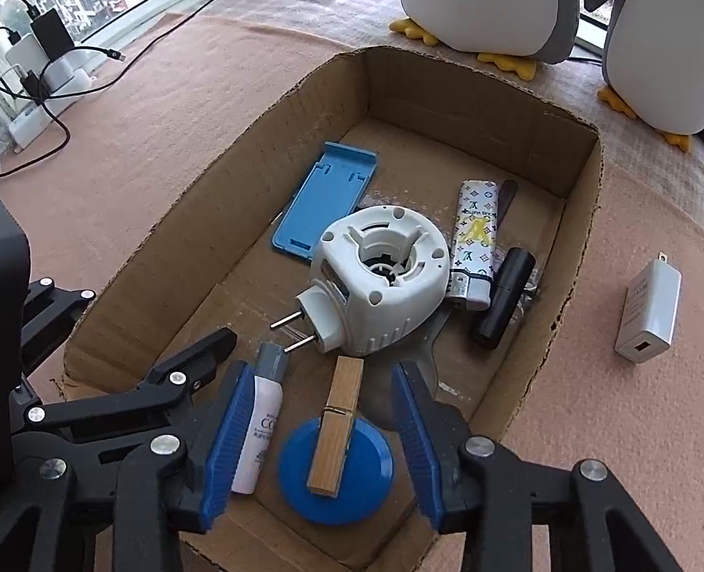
closer to viewer the point at (x=382, y=21) vs the point at (x=253, y=243):
The point at (x=253, y=243).
the point at (x=247, y=190)-to-point at (x=203, y=149) depth gap:
2.8 inches.
measured depth of the point at (x=281, y=543):
5.6 inches.
the point at (x=306, y=82) z-depth:
8.1 inches.
